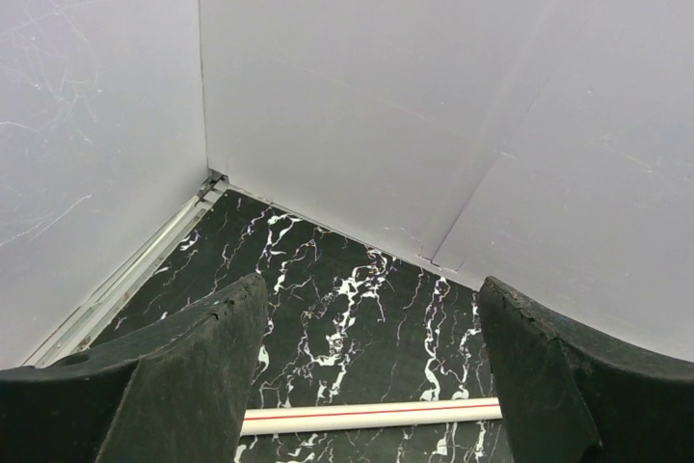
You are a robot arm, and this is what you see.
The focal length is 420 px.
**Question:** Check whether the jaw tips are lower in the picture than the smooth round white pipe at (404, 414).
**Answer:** no

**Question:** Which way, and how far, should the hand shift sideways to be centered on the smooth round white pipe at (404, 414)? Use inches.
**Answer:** 1.3 inches to the right

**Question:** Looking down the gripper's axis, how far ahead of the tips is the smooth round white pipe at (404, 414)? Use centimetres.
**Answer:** 6.7 centimetres

